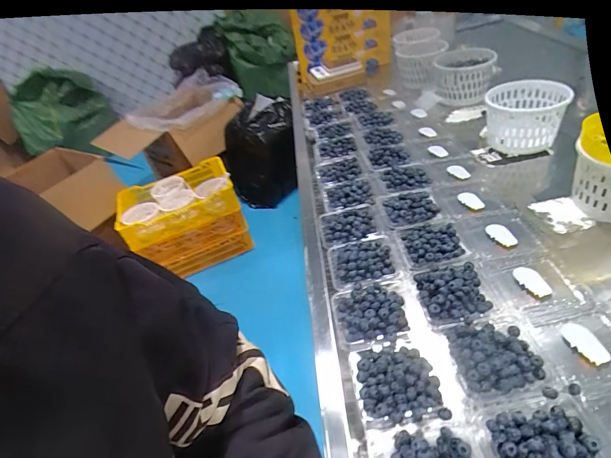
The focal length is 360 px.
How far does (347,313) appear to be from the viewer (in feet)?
2.01

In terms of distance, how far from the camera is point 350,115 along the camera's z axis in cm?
124.0

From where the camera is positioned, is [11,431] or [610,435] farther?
[610,435]

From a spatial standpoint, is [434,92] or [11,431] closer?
[11,431]

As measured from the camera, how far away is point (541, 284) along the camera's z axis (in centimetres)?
59.9

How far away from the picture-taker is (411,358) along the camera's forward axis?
52.0 cm

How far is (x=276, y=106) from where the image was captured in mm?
2232

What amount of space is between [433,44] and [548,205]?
994 mm

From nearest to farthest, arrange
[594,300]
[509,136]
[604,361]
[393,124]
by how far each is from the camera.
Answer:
[604,361] → [594,300] → [509,136] → [393,124]

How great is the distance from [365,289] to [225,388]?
0.40 metres

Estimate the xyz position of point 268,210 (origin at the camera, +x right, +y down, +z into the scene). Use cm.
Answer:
(-25.6, -12.7, 251.8)

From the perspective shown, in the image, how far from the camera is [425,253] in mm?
663

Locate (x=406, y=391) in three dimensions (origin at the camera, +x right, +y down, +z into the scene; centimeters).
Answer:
(13.4, 21.6, 48.2)

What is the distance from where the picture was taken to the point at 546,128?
0.89 m

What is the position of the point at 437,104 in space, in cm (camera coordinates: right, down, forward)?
(44.7, -42.1, 122.9)

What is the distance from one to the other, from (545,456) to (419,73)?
1364mm

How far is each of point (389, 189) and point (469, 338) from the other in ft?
1.43

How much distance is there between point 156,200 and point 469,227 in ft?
6.19

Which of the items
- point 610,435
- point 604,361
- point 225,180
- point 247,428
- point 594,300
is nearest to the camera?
point 247,428

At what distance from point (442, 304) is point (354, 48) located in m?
1.62

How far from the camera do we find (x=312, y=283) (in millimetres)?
698

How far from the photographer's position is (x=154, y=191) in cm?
221.8

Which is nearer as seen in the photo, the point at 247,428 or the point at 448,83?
the point at 247,428
